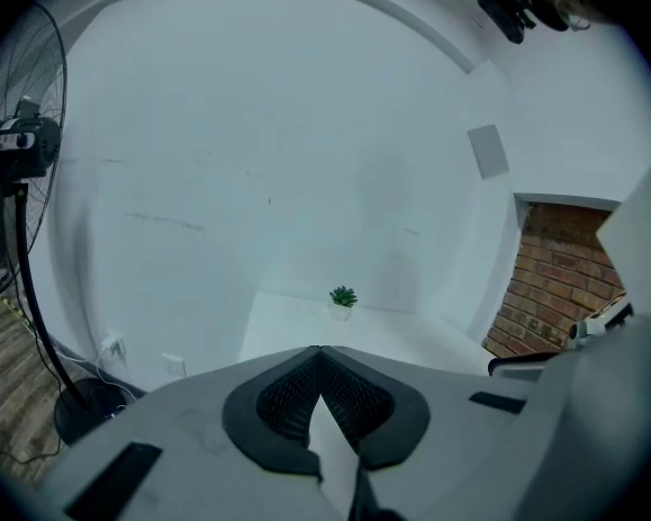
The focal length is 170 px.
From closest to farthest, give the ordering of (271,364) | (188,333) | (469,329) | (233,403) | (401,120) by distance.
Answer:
(233,403) → (271,364) → (188,333) → (401,120) → (469,329)

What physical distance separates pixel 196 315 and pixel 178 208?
309 mm

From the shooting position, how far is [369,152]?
1.495 ft

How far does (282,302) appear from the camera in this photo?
0.43m

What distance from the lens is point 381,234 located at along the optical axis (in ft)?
1.71

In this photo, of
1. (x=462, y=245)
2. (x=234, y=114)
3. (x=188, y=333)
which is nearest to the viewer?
(x=234, y=114)

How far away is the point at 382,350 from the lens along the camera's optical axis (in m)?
0.35

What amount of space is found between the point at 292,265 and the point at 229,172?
298mm

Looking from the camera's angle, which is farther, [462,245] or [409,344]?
[462,245]

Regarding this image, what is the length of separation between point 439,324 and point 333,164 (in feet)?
2.31

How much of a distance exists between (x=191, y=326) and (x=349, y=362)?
56.0cm

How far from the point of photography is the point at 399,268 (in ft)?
1.87

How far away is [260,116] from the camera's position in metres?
0.35

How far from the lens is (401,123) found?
46.1 cm

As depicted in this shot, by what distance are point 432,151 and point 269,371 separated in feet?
2.50

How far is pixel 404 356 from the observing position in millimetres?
349

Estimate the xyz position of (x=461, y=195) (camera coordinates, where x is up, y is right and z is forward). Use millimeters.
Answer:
(275, 573, 589)

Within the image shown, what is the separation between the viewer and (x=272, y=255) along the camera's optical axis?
0.44 meters

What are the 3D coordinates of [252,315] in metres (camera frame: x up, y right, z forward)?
(-0.118, -0.155, 0.333)

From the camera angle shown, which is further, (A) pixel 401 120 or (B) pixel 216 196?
(A) pixel 401 120

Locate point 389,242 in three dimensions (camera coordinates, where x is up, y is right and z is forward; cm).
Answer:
(5.9, 20.8, 53.5)

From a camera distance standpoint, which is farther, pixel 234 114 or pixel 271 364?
pixel 234 114

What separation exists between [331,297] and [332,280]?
76 mm
